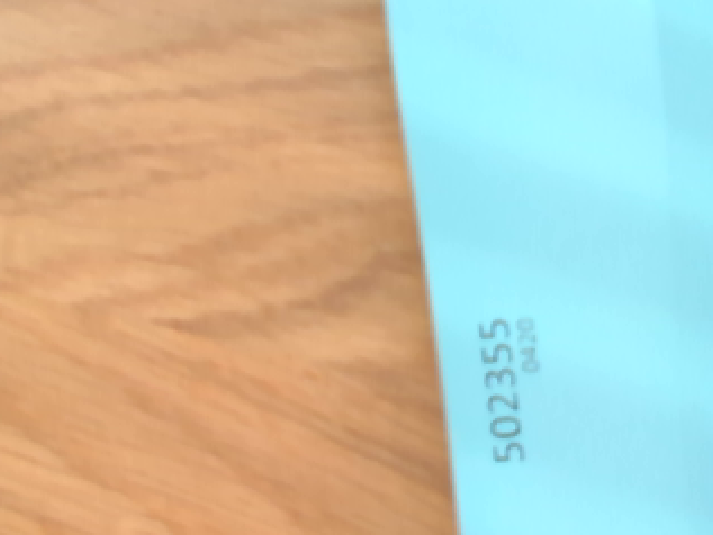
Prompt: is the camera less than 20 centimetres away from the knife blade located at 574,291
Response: yes

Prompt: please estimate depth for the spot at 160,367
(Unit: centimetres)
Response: About 15.1 centimetres from the camera.

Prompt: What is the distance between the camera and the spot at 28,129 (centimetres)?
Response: About 15.1 centimetres.

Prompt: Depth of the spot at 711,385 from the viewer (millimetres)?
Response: The camera is 148 millimetres from the spot at 711,385.

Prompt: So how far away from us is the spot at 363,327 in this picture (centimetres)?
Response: It's about 15.2 centimetres away.

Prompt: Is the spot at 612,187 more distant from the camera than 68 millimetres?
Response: yes

